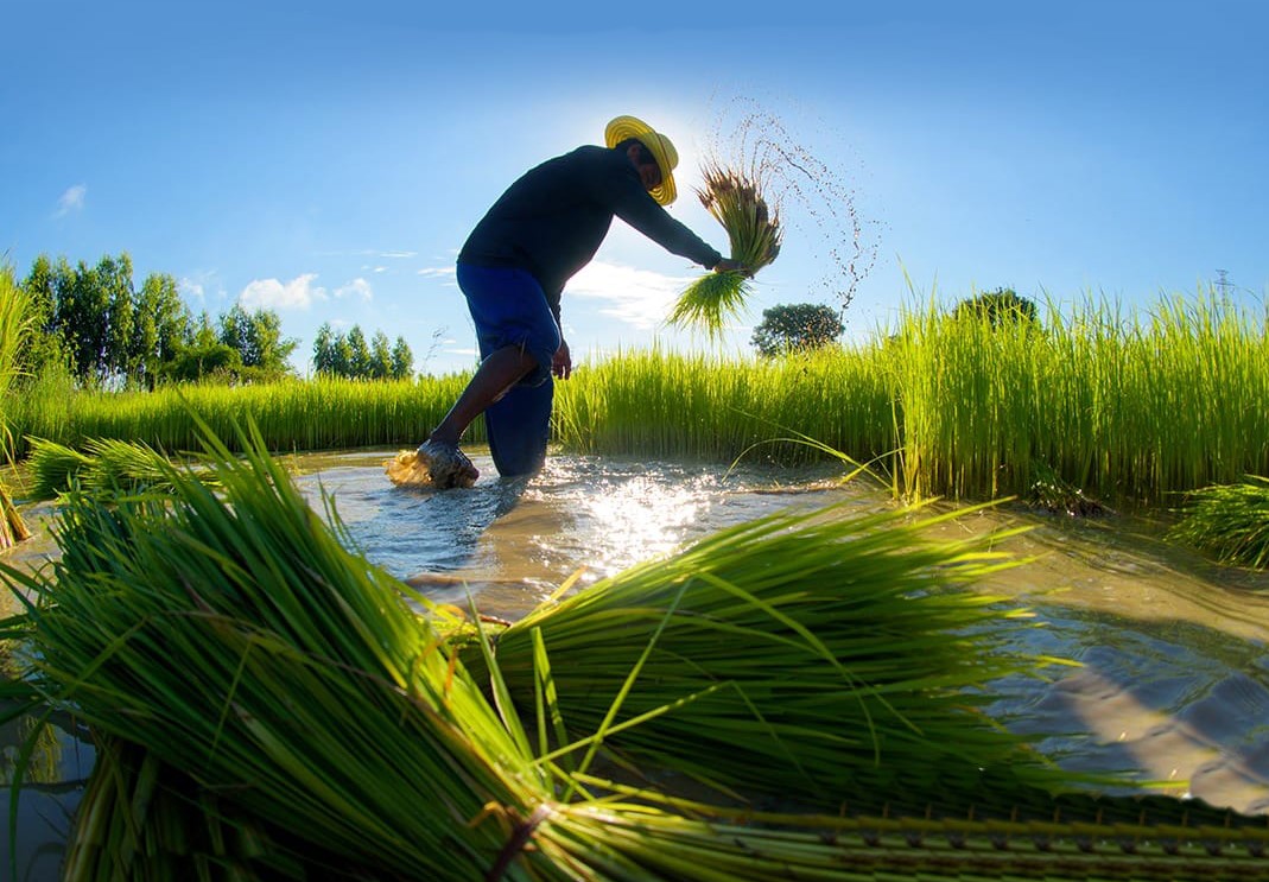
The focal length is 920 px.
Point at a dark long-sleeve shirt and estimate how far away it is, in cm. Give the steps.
Pixel: (572, 220)
Opposite edges: (468, 238), (664, 209)
Size in the image = sqrt((664 - 468)^2 + (238 - 209)^2) = 198 px
Actual size ≈ 67.8 cm
Depth = focal length * actual size / size in the image = 920 * 67.8 / 198 = 315.0 cm
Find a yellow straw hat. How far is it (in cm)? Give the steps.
Pixel: (653, 146)
Opposite edges: (620, 116), (678, 195)
Size in the image = sqrt((678 - 620)^2 + (195 - 116)^2) = 98 px
Actual size ≈ 35.8 cm
Depth = focal length * actual size / size in the image = 920 * 35.8 / 98 = 336.1 cm
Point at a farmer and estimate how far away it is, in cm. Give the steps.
Pixel: (537, 281)
Opposite edges: (438, 484), (639, 120)
Size in the image = sqrt((639 - 438)^2 + (484 - 120)^2) = 416 px
Actual size ≈ 143.2 cm
Depth = focal length * actual size / size in the image = 920 * 143.2 / 416 = 316.7 cm
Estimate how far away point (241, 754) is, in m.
1.082
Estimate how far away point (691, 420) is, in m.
3.956
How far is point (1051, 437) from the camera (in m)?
2.697
